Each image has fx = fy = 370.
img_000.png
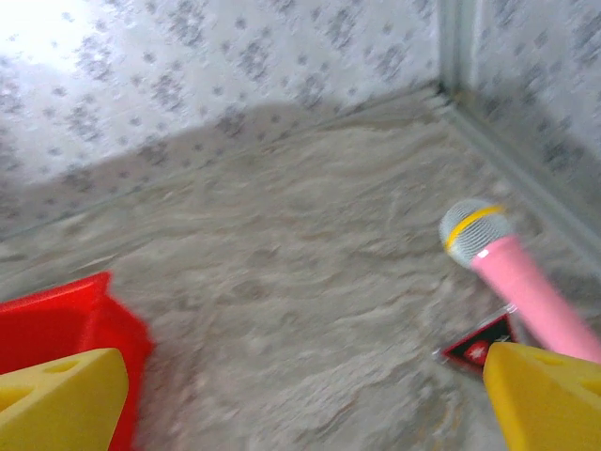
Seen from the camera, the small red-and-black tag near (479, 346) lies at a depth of 250 mm.
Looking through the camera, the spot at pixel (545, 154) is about 398 mm away.
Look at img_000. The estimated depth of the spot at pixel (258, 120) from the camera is 512 mm.
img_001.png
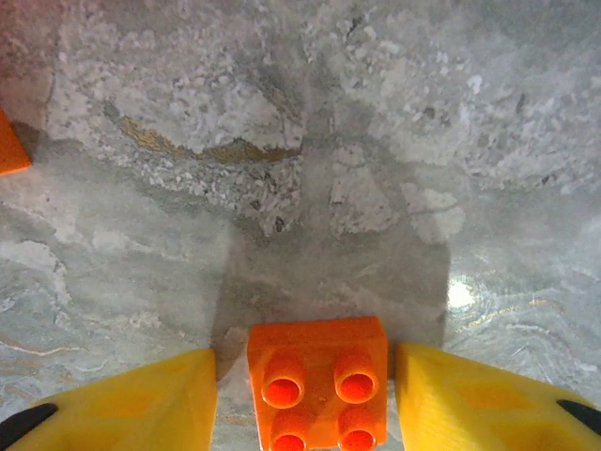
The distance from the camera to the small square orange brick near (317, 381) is 83 mm.
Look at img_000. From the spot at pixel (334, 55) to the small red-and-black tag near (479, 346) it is 387 mm.
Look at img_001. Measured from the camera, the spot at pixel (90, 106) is 73 mm away.
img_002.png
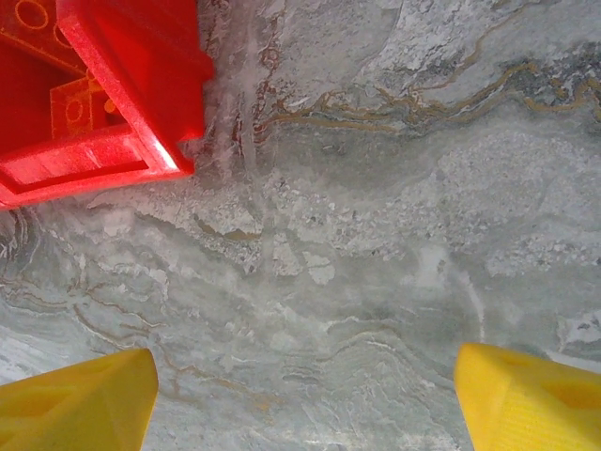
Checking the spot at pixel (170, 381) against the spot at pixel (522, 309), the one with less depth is the spot at pixel (522, 309).
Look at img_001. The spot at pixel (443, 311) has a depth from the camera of 89 mm.
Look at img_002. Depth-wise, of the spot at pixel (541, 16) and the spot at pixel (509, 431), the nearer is the spot at pixel (509, 431).
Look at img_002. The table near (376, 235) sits 152 mm from the camera.
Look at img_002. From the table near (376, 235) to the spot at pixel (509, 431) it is 90 mm.
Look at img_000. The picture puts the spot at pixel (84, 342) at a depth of 251 mm.
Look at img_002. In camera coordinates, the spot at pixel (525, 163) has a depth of 132 mm.
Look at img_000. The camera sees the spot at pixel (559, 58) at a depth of 343 mm.
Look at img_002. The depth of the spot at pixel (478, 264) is 137 mm.
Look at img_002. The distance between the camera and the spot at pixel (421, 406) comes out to 143 mm.
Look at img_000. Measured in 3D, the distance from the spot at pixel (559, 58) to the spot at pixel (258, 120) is 348 mm.
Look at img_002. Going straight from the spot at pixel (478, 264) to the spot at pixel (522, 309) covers 21 mm.
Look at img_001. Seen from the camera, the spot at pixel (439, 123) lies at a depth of 75 mm.
